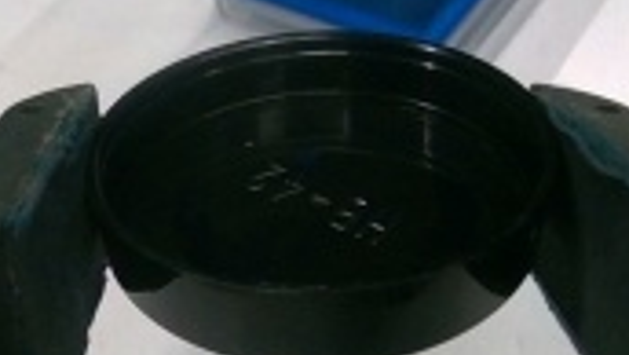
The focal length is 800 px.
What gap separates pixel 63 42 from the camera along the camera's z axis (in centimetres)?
28.9

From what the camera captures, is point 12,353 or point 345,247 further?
point 345,247

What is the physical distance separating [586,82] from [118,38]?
6.22 inches

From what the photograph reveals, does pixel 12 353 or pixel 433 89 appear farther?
pixel 433 89

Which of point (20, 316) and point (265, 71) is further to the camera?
point (265, 71)

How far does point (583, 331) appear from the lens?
0.268 ft

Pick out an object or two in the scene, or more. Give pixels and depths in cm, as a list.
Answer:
- round black cap (323, 195): 9.4 cm

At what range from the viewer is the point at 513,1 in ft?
0.796

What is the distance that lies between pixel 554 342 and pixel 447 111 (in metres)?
0.099

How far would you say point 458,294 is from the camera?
71 millimetres

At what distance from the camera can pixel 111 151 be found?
87 mm

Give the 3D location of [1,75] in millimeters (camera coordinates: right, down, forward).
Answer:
(-115, -37, 286)

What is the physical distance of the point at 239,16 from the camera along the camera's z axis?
0.267 metres

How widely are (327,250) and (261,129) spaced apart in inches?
0.80

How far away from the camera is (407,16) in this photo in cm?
23.0

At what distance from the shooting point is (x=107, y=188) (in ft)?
0.279

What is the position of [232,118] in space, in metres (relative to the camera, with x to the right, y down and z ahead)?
(-0.010, -0.007, 0.099)
